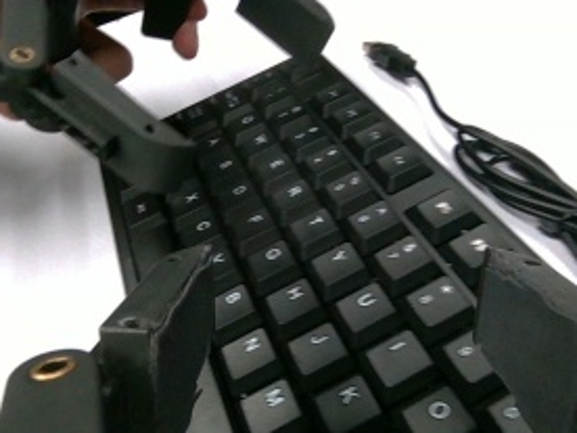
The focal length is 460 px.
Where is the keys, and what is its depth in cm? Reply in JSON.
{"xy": [329, 275], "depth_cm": 14.9}
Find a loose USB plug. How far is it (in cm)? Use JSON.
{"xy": [391, 55], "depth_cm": 23.9}
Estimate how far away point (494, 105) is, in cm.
21.5
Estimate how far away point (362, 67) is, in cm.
25.6
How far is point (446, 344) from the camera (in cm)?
12.8
